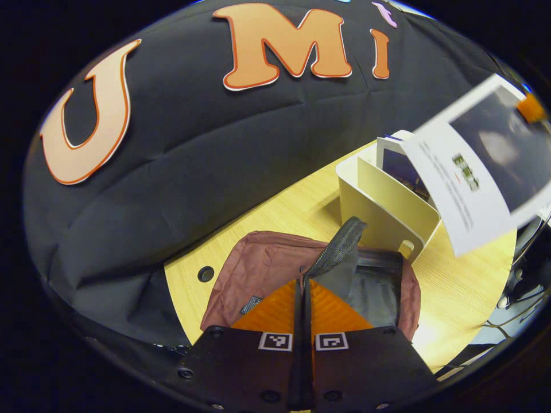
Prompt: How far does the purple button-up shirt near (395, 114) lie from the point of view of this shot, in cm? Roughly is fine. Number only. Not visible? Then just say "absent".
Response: absent

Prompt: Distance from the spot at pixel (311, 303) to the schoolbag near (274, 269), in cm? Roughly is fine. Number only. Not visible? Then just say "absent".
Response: 25

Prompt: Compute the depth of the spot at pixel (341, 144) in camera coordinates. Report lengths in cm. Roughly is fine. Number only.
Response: 61

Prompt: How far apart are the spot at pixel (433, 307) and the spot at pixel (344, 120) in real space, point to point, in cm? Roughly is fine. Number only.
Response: 66

